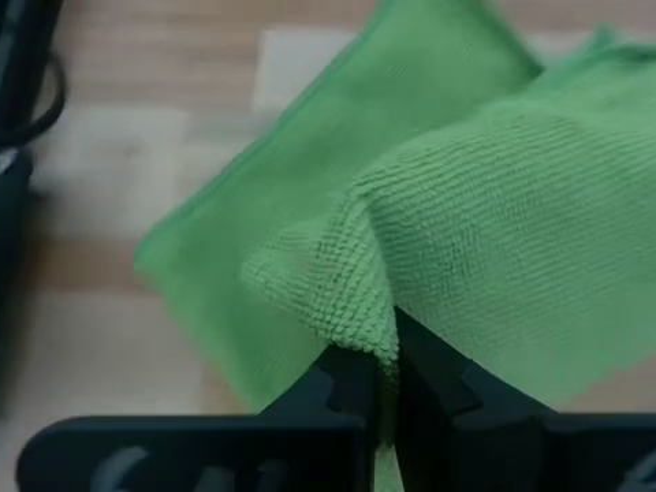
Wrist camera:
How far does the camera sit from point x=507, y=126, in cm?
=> 13.7 cm.
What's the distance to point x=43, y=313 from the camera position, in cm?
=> 18.5 cm.
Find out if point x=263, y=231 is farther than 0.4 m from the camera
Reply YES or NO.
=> NO.
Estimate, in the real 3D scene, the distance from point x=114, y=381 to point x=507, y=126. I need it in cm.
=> 17.2 cm.
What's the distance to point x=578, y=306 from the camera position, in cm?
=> 14.7 cm.
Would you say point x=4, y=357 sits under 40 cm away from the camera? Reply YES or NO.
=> YES.
